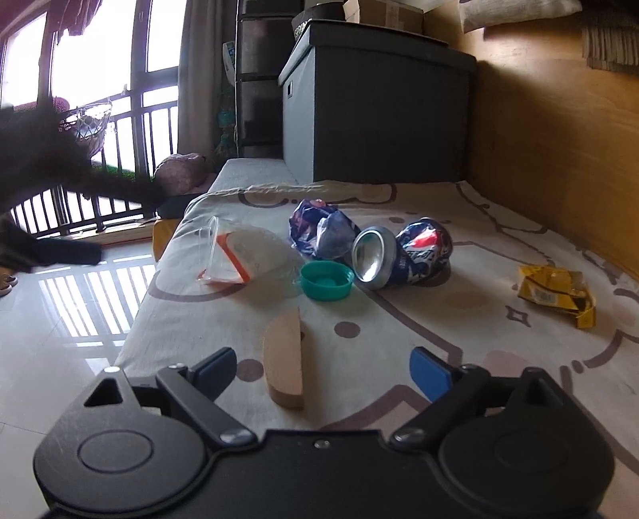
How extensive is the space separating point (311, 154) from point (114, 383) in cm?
54.5

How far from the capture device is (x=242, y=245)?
27.4cm

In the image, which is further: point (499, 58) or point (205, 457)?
point (499, 58)

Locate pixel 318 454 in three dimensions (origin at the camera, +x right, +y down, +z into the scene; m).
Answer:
(-0.002, 0.035, 0.051)

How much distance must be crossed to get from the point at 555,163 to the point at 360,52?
15.94 inches

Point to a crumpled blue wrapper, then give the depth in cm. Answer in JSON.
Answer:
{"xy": [320, 232], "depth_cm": 32.7}

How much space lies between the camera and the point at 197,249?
0.350 meters

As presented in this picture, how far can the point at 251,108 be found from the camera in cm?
108.7

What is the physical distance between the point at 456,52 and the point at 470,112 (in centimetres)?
14.8

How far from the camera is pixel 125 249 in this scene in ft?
5.555

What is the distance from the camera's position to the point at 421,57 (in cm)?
45.1

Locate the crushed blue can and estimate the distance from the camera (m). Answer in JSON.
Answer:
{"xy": [403, 256], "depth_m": 0.255}

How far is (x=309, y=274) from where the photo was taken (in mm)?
283

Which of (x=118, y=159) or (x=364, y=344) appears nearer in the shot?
(x=364, y=344)

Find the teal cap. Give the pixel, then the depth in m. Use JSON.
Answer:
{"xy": [326, 282], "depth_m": 0.287}

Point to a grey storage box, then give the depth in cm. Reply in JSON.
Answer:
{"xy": [376, 104], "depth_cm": 49.5}

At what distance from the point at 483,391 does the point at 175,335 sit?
21.6 centimetres

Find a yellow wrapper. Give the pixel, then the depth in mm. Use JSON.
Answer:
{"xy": [555, 296], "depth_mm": 236}

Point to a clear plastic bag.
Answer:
[236, 256]

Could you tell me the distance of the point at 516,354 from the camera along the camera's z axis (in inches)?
7.85

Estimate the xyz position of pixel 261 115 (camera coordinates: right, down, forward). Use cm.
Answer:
(-27.7, -68.8, 110.7)

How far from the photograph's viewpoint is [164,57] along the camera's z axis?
1.318 metres

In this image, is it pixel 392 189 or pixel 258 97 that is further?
pixel 258 97
